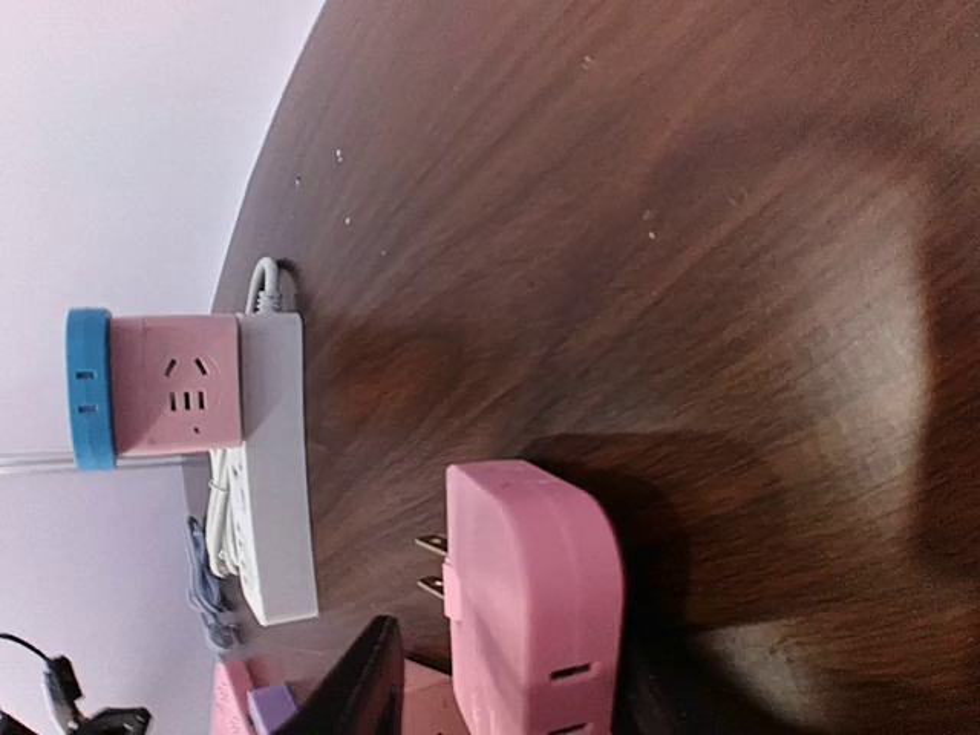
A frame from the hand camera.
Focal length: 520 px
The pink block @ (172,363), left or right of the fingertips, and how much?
Left 13.8 cm.
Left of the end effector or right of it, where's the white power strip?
Left.
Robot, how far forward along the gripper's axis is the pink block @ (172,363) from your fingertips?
10.9 cm.
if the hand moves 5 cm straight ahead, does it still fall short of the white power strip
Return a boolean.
True
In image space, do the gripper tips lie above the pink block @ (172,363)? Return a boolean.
False.
